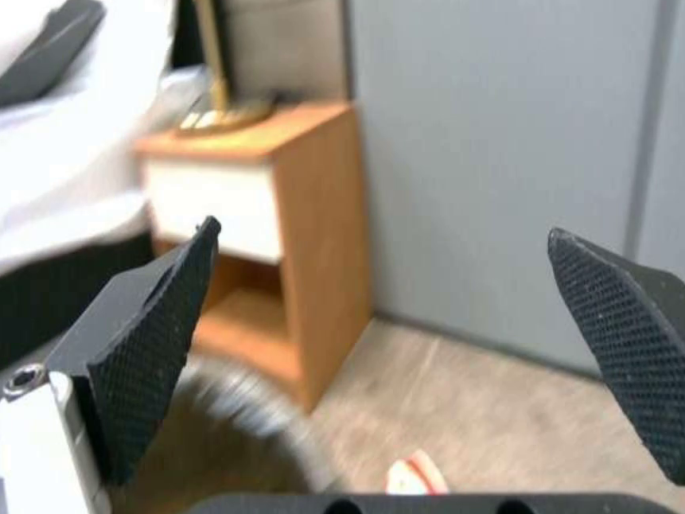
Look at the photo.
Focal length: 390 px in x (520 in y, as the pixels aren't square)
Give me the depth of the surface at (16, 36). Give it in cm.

72.0 centimetres

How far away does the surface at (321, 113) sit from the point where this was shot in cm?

85.7 centimetres

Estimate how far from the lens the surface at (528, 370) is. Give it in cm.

84.0 centimetres

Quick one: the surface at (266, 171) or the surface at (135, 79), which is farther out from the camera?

the surface at (135, 79)

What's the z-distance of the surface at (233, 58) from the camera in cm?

106.8 centimetres

